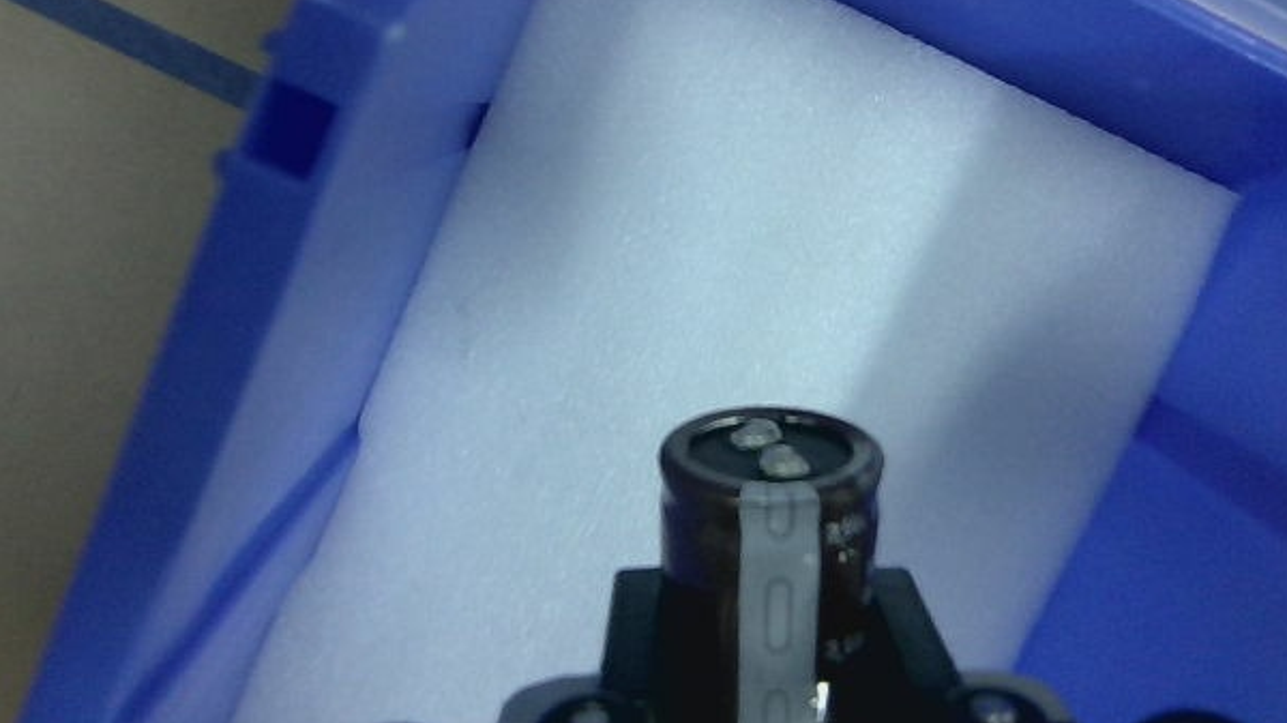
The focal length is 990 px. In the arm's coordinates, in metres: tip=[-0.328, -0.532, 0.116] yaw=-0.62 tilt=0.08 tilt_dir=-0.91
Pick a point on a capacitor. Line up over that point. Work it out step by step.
Capacitor: pixel (771, 488)
Spot straight below the gripper: (762, 627)
Error right in the image ≈ -0.002 m
Error up in the image ≈ 0.032 m
Image right, in the arm's axes = (cos(yaw), sin(yaw)) = (cos(-0.62), sin(-0.62)) = (0.814, -0.581)
Image up, in the arm's axes = (-sin(yaw), cos(yaw)) = (0.581, 0.814)
Move = error right × image right + error up × image up = -0.002 × (0.814, -0.581) + 0.032 × (0.581, 0.814) = (0.017, 0.027) m
Goal = tip + move = (-0.328, -0.532) + (0.017, 0.027) = (-0.311, -0.505) m
Length of the move = √(0.017² + 0.027²) = 0.032 m
Lined up before moving (within 0.02 m)? 0.032 ≥ 0.02, so no
